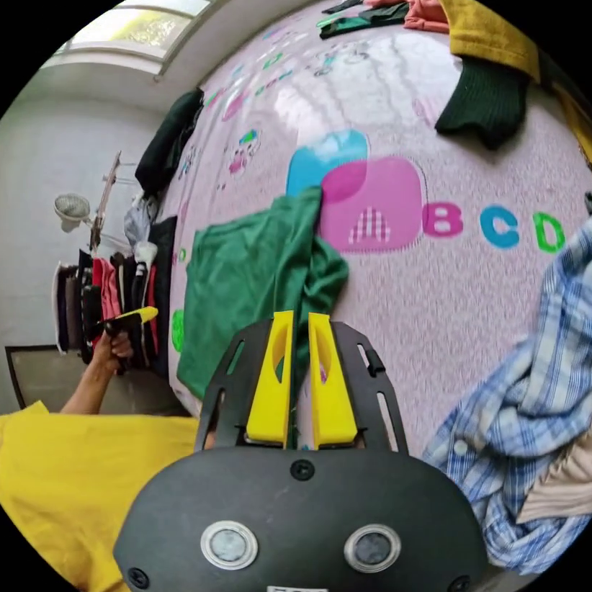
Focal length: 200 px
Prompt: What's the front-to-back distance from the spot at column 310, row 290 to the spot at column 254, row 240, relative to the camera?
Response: around 8.5 centimeters

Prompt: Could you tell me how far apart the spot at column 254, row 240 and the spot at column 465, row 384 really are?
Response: around 35.2 centimeters

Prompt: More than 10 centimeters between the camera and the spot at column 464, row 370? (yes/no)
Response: yes

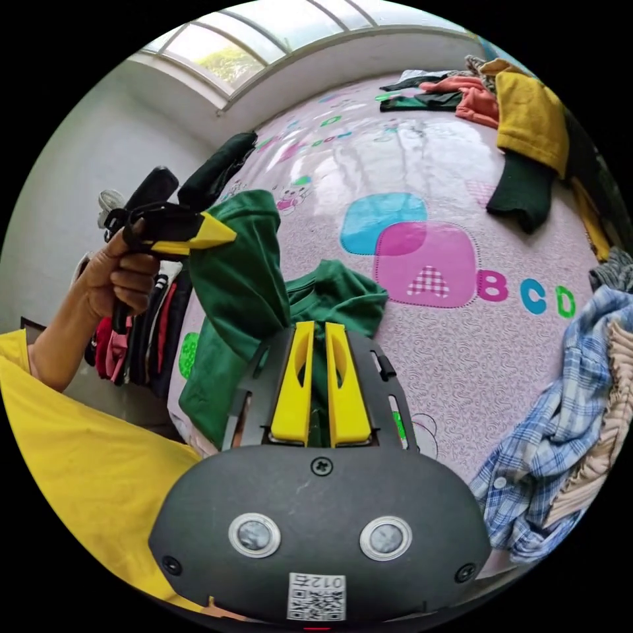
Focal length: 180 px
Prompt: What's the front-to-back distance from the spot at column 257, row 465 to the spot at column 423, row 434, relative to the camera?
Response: around 12.4 centimeters

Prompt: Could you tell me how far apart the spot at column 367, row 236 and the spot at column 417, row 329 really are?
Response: around 16.3 centimeters

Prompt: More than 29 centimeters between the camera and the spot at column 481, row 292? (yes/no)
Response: no

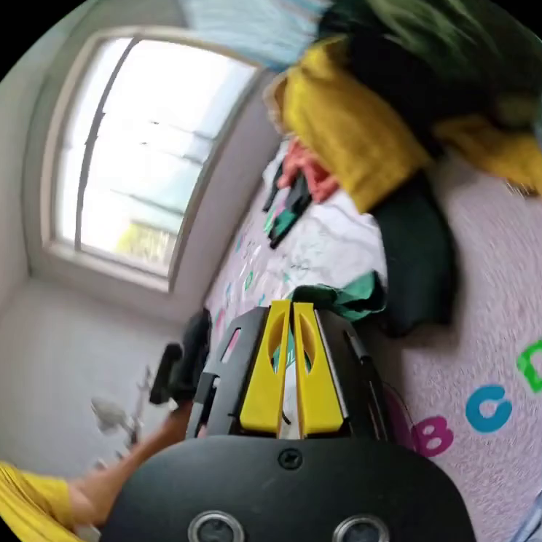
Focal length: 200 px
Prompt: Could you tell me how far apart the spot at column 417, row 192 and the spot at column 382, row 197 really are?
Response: around 5.5 centimeters

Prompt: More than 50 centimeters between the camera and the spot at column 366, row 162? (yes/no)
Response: no

